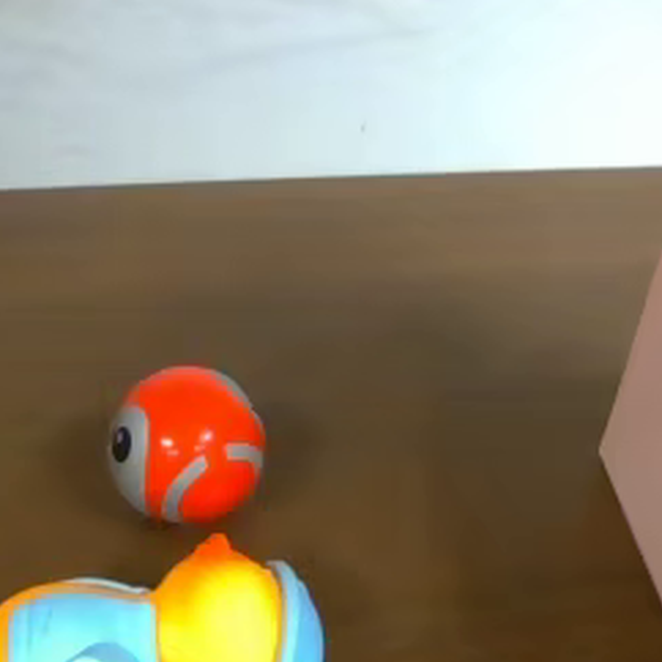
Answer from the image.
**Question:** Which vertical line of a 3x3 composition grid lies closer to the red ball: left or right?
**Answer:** left

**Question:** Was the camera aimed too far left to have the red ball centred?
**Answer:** no

